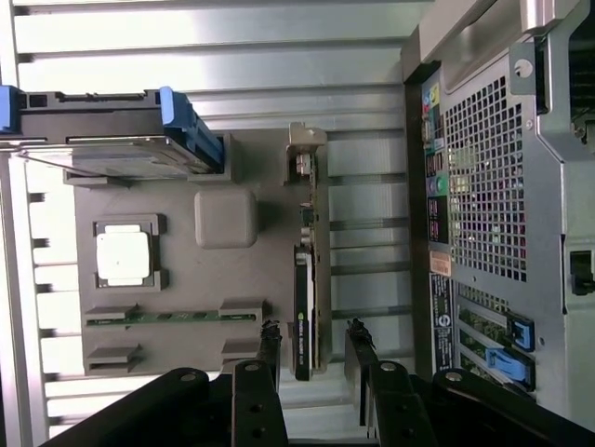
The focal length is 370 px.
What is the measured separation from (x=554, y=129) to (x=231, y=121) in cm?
23.8

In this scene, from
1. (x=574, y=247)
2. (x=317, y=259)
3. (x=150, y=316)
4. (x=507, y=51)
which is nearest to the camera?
(x=574, y=247)

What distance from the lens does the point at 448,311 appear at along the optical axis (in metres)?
0.314

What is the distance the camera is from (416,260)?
0.312m

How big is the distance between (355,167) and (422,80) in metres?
0.088

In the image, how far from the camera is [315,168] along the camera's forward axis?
0.241 m

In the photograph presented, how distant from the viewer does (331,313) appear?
329 millimetres

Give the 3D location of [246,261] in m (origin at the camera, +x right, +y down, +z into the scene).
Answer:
(-0.043, 0.029, 0.318)

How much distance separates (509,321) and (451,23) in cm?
17.8

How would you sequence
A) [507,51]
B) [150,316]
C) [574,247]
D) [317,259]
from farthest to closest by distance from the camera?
1. [150,316]
2. [317,259]
3. [507,51]
4. [574,247]

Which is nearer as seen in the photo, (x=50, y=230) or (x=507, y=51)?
(x=507, y=51)

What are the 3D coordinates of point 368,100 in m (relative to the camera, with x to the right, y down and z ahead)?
(0.063, -0.112, 0.322)

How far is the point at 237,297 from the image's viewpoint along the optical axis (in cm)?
31.9

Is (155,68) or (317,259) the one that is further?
(155,68)

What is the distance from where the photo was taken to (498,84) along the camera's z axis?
20.0 cm

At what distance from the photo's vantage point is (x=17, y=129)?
163mm

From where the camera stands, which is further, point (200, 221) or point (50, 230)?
point (50, 230)

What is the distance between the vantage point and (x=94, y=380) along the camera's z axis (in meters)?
0.325

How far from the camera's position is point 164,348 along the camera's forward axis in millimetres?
317

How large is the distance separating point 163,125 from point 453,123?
7.72 inches

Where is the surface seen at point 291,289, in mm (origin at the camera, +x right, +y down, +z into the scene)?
(-5, 54, 321)

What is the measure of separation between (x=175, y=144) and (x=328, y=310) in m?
0.204

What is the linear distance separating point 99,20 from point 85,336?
275mm
